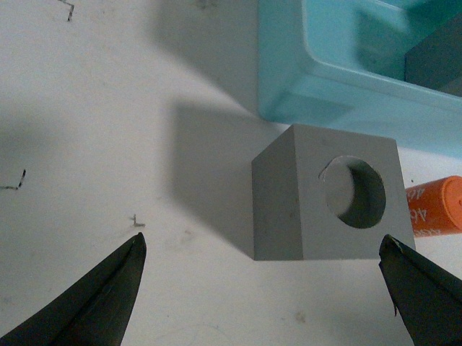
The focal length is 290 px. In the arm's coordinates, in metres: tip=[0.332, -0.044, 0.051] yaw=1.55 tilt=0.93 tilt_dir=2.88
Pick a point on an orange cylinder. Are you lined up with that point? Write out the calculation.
Orange cylinder: pixel (434, 201)
Where the gripper would land if it went straight down: (184, 265)
Error right in the picture ≈ 0.176 m
Error up in the picture ≈ 0.049 m
Picture right, in the arm's axes = (cos(yaw), sin(yaw)) = (cos(1.55), sin(1.55)) = (0.021, 1.000)
Picture up, in the arm's axes = (-sin(yaw), cos(yaw)) = (-1.000, 0.021)
Move = error right × picture right + error up × picture up = 0.176 × (0.021, 1.000) + 0.049 × (-1.000, 0.021) = (-0.045, 0.177) m
New position = tip + move = (0.332, -0.044) + (-0.045, 0.177) = (0.287, 0.133) m
Length of the move = √((-0.045)² + 0.177²) = 0.183 m
Lined up (within 0.02 m)? 0.183 ≥ 0.02, so no
